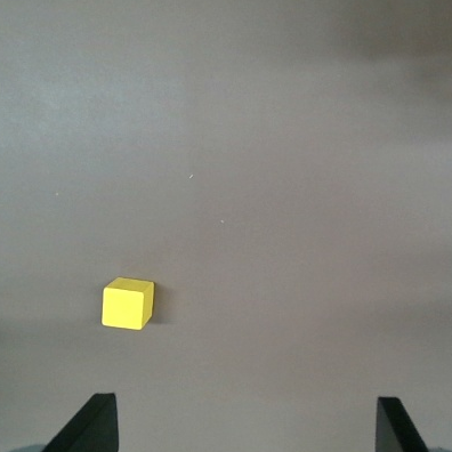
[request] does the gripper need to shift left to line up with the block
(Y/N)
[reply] Y
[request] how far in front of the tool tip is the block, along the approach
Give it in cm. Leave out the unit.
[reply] 37.0
